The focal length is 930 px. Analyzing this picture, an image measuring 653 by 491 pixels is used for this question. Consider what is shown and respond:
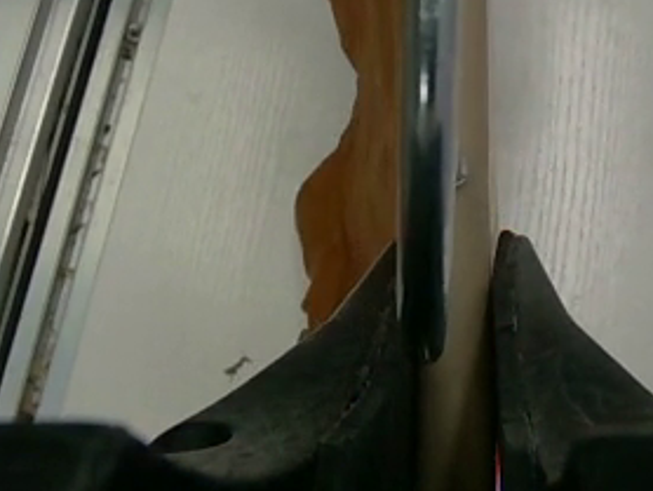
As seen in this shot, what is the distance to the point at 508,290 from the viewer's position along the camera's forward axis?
0.115 metres

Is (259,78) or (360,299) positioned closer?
(360,299)

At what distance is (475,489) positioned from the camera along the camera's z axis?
11.5 centimetres

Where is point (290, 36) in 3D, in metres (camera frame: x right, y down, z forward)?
(-0.017, -0.100, 0.447)

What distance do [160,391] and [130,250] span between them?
64 mm

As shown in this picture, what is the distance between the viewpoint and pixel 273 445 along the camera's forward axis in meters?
0.075

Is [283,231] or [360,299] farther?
[283,231]

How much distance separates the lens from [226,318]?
429 mm

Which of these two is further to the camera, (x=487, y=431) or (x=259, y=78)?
(x=259, y=78)

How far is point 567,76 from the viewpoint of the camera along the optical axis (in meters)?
0.425

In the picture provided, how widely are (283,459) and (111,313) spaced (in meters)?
0.379

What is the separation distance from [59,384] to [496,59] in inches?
9.51

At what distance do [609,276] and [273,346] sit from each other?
5.98 inches

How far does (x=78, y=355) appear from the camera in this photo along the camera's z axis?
43.5 cm

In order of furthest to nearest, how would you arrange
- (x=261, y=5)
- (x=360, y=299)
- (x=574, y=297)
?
1. (x=261, y=5)
2. (x=574, y=297)
3. (x=360, y=299)

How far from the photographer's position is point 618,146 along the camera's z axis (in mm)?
417

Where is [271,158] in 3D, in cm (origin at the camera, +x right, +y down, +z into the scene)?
(-2.5, -4.1, 43.8)

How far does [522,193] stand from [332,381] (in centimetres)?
34.1

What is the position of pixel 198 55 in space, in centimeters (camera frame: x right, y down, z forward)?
(-6.0, -9.1, 45.2)

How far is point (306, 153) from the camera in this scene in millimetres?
437

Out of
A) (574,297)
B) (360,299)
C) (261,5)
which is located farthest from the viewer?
(261,5)

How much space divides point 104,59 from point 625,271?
26.8cm

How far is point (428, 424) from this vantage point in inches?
4.69
